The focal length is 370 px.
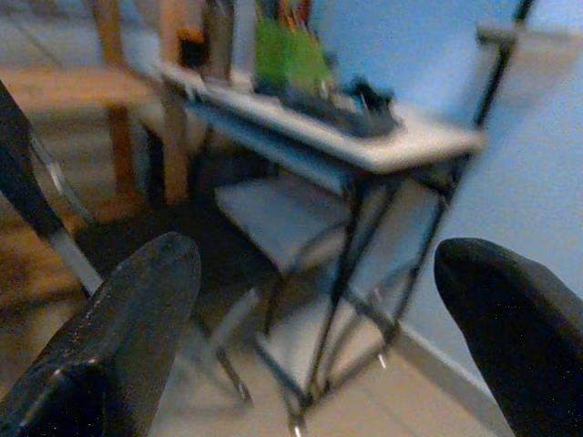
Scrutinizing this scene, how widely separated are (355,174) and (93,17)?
3.366ft

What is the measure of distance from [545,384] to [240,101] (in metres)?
0.62

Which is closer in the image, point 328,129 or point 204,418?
point 328,129

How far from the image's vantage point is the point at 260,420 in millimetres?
846

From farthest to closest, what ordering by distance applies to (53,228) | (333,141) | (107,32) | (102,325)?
1. (107,32)
2. (333,141)
3. (53,228)
4. (102,325)

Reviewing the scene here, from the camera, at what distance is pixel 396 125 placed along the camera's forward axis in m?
0.51

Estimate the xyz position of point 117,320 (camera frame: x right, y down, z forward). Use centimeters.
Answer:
(-2.9, 1.8, 6.2)

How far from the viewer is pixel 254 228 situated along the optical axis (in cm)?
92.1

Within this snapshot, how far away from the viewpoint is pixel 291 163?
0.62 metres

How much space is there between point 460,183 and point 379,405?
0.58 m

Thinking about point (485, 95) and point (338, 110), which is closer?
point (338, 110)

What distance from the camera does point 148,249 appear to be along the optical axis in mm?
84

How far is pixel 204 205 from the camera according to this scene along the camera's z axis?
2.848 ft

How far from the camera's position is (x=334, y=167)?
0.56 meters

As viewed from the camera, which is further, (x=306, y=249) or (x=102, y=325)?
(x=306, y=249)

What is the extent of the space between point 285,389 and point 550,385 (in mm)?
941

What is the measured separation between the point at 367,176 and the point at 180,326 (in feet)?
1.52

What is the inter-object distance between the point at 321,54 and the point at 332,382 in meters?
0.77

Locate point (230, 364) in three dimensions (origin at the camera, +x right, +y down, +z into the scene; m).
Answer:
(-0.158, 0.380, 0.935)

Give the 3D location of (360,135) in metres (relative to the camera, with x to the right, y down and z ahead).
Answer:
(0.098, -0.116, 0.524)

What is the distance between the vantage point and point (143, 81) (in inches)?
38.99

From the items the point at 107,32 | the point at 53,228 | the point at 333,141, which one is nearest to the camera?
the point at 53,228

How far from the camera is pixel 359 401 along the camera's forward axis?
91.9 cm
